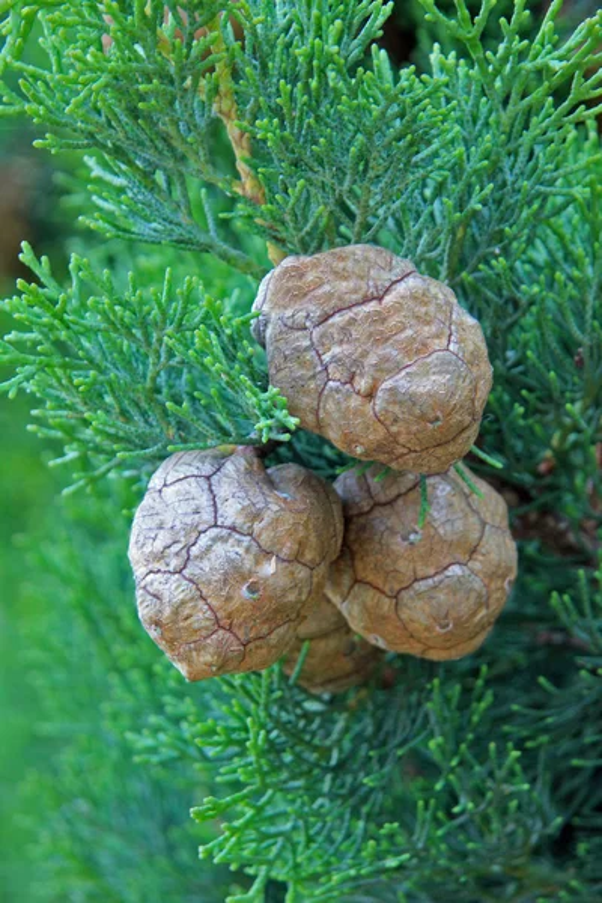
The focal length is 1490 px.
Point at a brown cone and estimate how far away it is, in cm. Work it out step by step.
Position in the image: (375, 357)
Edges: (276, 270), (471, 441)
Span in pixels = sqrt((471 - 276)**2 + (441 - 270)**2) = 259 px
Real span ~ 3.1 cm
Depth = focal length * real span / span in pixels = 1490 * 3.1 / 259 = 17.8 cm
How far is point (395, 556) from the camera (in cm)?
19.2
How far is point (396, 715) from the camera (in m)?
0.23
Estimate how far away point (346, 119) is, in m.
0.18
